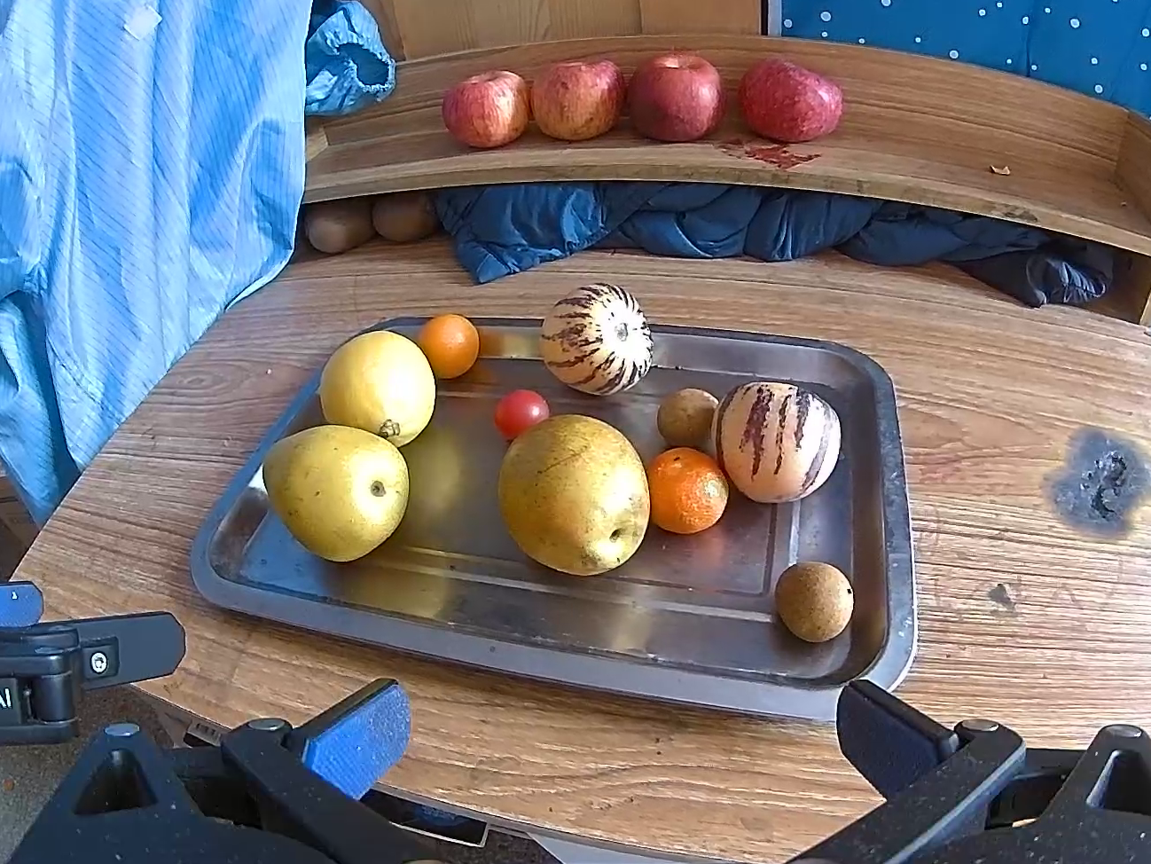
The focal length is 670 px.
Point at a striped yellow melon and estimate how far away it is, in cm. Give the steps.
Pixel: (598, 345)
Edges: (572, 294), (620, 391)
Size in pixels = √((620 − 572)² + (391 − 294)²) = 108 px
Real size ≈ 5.0 cm
Depth = focal length × real size ÷ size in pixels = 670 × 5.0 ÷ 108 = 31.0 cm
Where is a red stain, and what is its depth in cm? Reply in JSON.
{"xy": [771, 153], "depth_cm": 37.0}
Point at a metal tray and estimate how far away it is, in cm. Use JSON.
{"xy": [682, 625], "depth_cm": 24.9}
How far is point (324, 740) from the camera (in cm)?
9.1
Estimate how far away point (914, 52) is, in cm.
34.5
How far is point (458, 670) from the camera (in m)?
0.244
